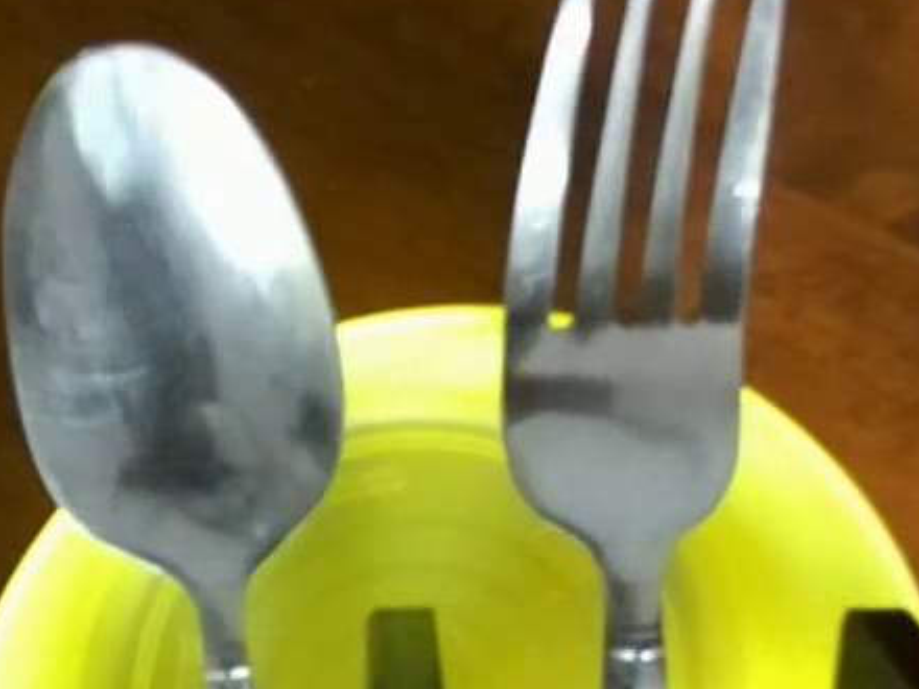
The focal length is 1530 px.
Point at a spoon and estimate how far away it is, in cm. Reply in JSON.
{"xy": [166, 297], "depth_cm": 14.8}
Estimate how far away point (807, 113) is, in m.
0.221
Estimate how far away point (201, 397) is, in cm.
15.2
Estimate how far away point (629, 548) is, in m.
0.173
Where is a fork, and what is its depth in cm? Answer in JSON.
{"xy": [621, 374], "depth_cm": 17.0}
